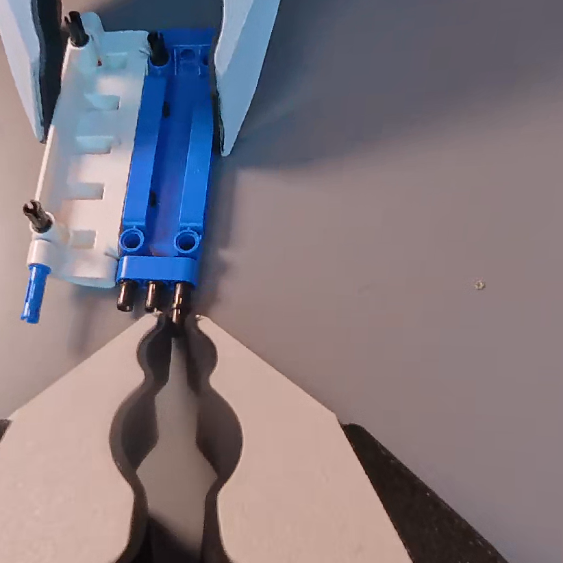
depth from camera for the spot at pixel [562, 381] Somewhere near 15.2 cm.
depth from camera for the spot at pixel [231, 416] Somewhere near 9.5 cm.
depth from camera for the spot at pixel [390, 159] Somewhere near 18.0 cm.
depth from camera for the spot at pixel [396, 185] Somewhere near 17.6 cm.
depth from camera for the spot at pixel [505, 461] Somewhere near 14.3 cm.
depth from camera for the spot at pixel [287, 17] Somewhere near 20.3 cm.
